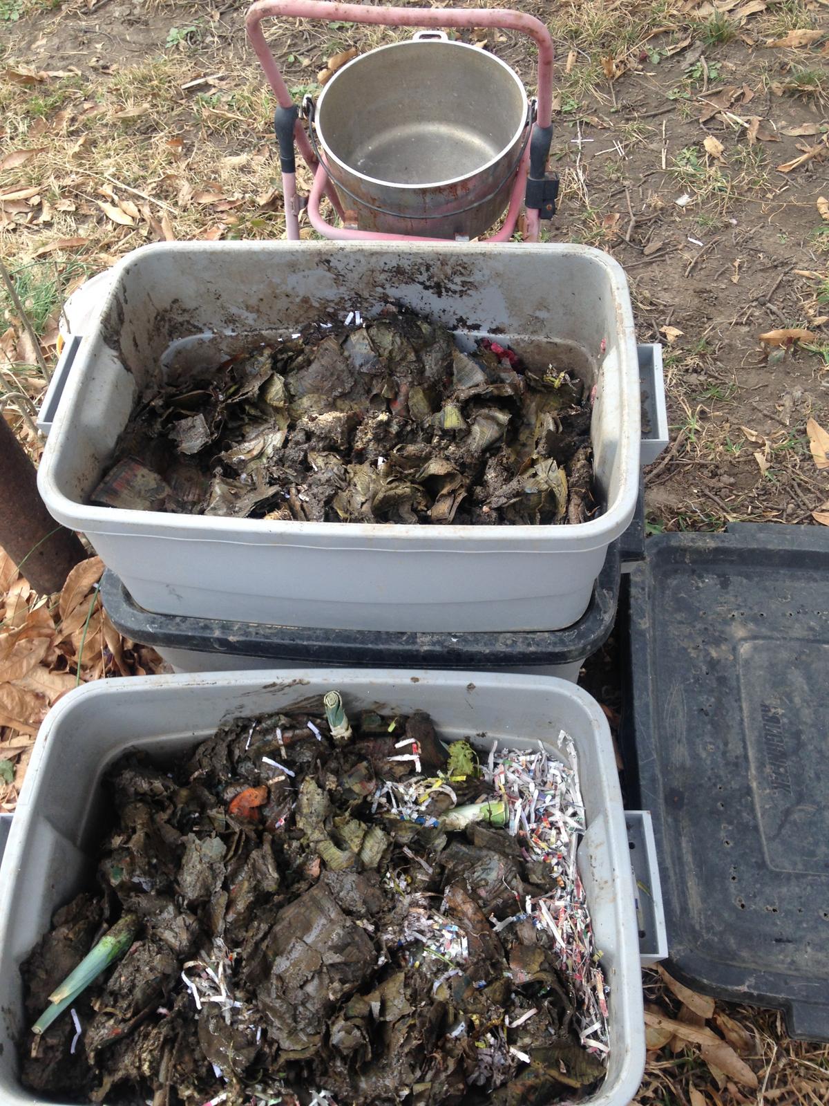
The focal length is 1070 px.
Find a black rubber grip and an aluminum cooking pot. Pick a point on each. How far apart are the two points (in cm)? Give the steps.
Black rubber grip: pixel (287, 135), depth ~ 133.8 cm
Aluminum cooking pot: pixel (423, 137), depth ~ 151.8 cm
Offset across the image ~ 18.5 cm
Depth offset = 151.8 - 133.8 = 18.0 cm
Straight-line distance = sqrt(offset across the image**2 + depth offset**2) = sqrt(18.5**2 + 18.0**2) = 25.8 cm
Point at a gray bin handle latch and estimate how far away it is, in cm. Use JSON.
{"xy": [58, 383], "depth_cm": 122.3}
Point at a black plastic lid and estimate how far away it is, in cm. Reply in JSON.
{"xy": [375, 639], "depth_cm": 118.1}
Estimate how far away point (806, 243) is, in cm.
192.7
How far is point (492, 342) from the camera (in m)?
1.35
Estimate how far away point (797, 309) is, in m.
1.84
